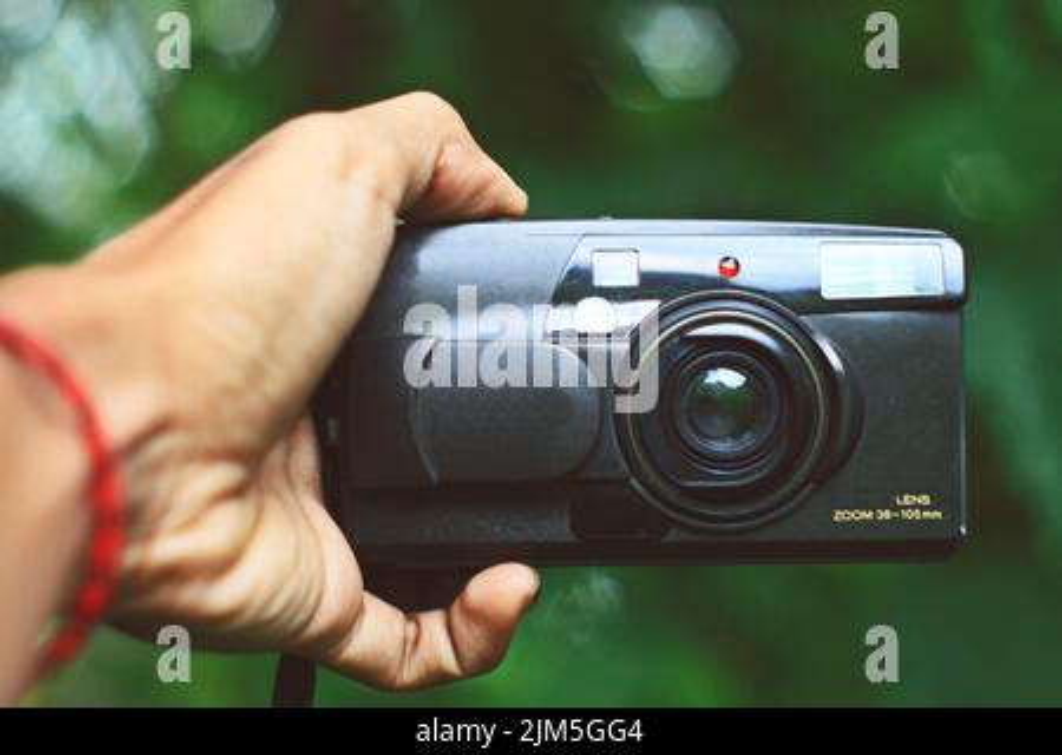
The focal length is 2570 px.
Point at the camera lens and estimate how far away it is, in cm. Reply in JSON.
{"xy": [730, 411], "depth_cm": 53.2}
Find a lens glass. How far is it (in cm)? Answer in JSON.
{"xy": [728, 409], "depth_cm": 53.2}
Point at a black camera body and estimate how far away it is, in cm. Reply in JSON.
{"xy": [652, 395], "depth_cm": 52.7}
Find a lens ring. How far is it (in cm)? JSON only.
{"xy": [772, 461], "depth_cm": 53.1}
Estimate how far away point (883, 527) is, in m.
0.530
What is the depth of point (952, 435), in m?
0.531
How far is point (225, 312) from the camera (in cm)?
47.1
